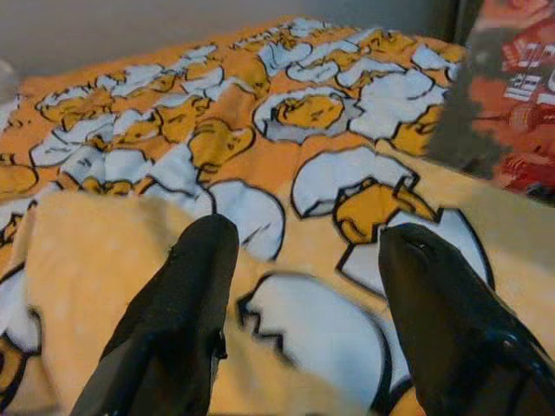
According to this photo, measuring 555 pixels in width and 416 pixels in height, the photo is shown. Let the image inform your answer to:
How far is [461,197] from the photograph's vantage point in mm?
356

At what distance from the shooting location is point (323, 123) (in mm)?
525

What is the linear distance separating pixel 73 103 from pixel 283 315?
0.80 meters

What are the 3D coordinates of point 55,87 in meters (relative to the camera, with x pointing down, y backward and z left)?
(-0.318, -0.903, 0.578)

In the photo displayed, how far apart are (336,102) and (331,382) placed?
1.546 feet

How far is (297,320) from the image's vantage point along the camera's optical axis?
8.89 inches

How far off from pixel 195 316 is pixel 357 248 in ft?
0.89

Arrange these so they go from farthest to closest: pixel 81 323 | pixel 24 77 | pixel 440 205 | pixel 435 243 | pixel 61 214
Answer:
1. pixel 24 77
2. pixel 440 205
3. pixel 61 214
4. pixel 81 323
5. pixel 435 243

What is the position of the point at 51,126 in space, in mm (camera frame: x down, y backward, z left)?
(-169, -710, 460)

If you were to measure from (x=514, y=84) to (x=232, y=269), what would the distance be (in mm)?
225

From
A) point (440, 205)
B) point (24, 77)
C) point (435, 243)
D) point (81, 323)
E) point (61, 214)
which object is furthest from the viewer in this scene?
point (24, 77)

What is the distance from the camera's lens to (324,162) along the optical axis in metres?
0.44

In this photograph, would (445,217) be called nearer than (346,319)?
No

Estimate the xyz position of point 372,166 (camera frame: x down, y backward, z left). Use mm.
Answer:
(-51, -415, -108)

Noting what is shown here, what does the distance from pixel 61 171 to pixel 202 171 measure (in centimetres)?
23.5

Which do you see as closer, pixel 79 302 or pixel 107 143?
pixel 79 302

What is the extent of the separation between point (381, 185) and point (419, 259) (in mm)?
316

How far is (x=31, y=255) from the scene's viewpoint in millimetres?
268

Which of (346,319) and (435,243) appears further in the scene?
(346,319)

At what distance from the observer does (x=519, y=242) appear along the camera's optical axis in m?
0.30

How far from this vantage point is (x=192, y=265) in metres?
0.08

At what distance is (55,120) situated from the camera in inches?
29.32

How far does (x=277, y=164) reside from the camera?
454 mm
